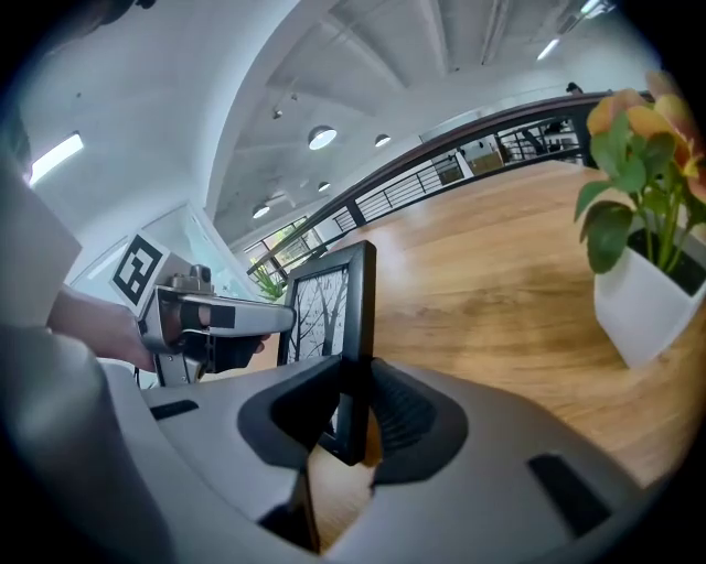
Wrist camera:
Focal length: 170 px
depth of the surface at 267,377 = 7.0 cm
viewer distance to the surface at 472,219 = 27.5 cm
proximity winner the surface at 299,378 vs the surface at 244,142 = the surface at 299,378
